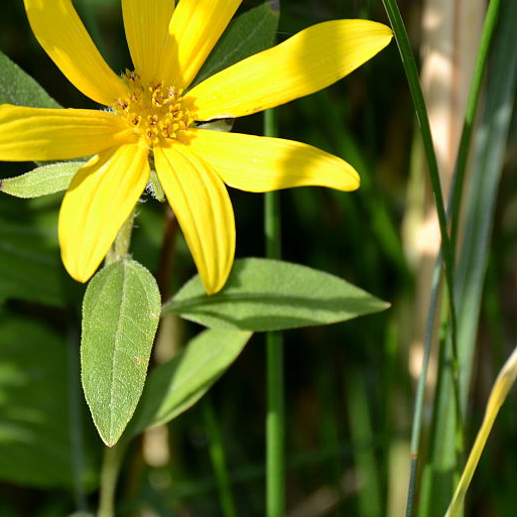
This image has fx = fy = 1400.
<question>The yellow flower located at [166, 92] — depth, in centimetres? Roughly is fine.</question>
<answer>approximately 21 centimetres</answer>
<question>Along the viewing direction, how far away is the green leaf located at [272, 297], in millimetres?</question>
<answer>approximately 202 millimetres</answer>
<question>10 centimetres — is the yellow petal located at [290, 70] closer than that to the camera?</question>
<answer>no</answer>
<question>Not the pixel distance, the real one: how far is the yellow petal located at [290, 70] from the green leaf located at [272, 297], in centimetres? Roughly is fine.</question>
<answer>approximately 3 centimetres</answer>
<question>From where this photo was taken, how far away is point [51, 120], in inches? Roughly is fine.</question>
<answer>approximately 7 inches</answer>
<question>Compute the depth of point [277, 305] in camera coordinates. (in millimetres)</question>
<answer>approximately 201 millimetres</answer>
